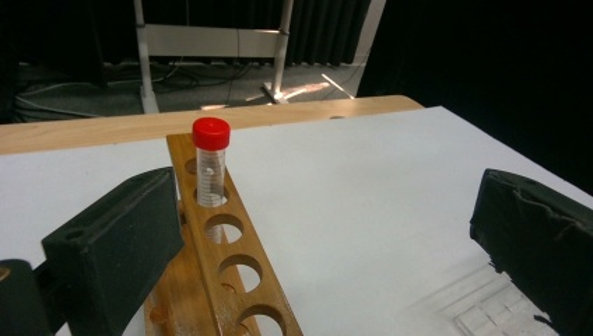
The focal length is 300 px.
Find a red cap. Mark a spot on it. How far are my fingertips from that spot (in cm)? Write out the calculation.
Where the fingertips would meet: pixel (322, 188), depth: about 11.4 cm
Red cap: pixel (210, 128), depth: about 16.8 cm
Forward = object depth - fingertip depth = 16.8 - 11.4 = 5.4 cm
Right of the fingertips: about -5.7 cm
Down from the fingertips: about -3.0 cm
Distance = sqrt(forward^2 + right^2 + down^2) = sqrt(5.4^2 + (-5.7)^2 + (-3.0)^2) = 8.4 cm
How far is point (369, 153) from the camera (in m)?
0.437
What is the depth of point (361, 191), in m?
0.364
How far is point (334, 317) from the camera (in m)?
0.234
